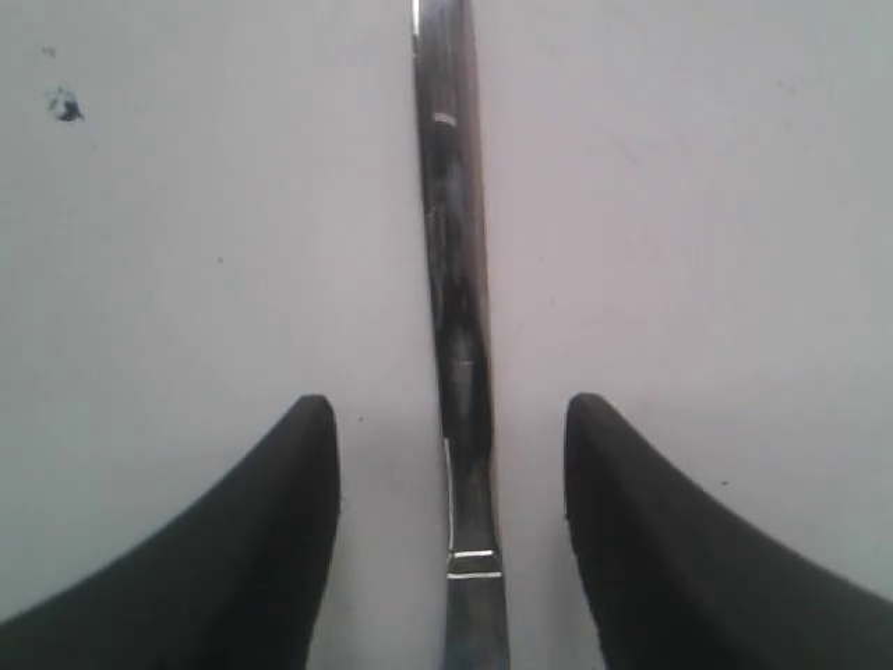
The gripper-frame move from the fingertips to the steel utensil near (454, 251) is 0.003 m right, 0.034 m up and 0.030 m forward.
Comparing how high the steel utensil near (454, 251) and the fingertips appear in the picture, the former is higher.
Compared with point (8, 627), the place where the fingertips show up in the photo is higher.
